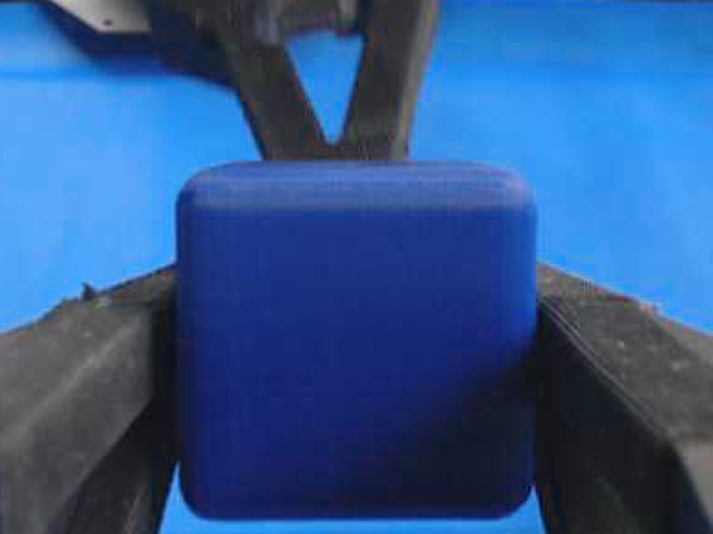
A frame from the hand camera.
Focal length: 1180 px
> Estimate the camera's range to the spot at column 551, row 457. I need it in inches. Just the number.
5.7
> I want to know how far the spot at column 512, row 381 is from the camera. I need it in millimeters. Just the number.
126
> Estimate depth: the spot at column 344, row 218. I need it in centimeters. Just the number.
12.1
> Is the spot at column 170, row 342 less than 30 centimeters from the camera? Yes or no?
yes
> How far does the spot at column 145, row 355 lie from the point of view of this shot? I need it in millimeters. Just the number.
137
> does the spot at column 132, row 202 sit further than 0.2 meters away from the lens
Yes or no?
yes
